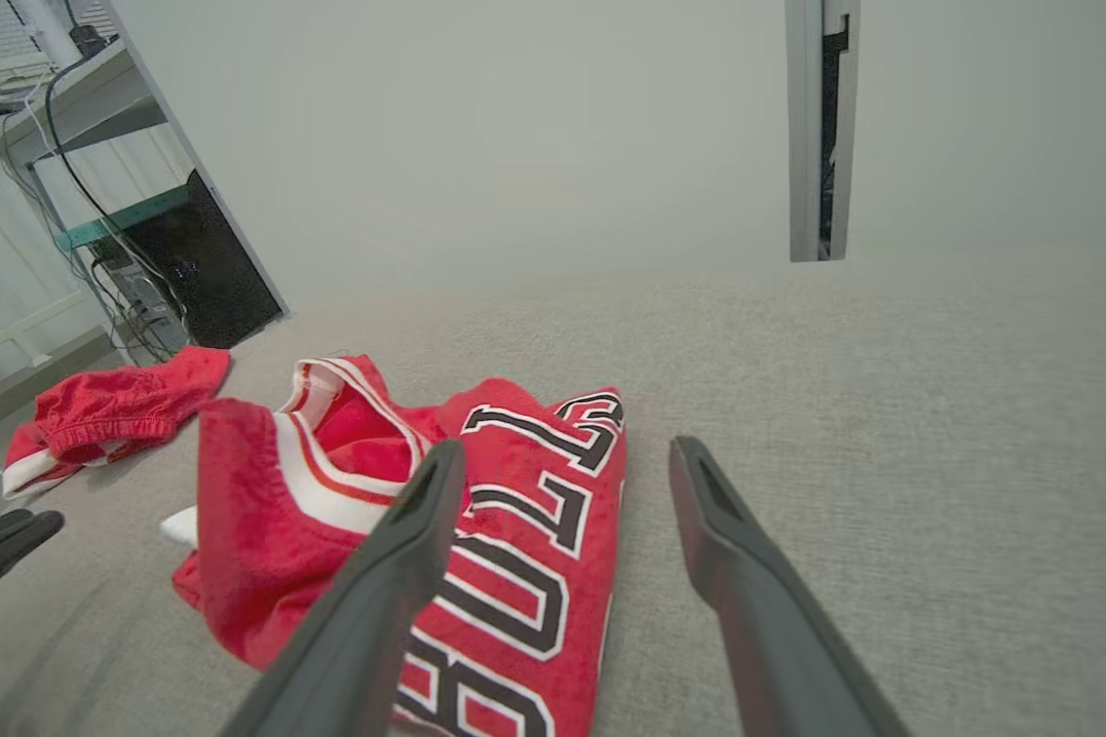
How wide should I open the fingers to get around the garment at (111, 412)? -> Best guess: 2.7 in.
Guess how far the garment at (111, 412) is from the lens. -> It's roughly 14.5 in from the lens.
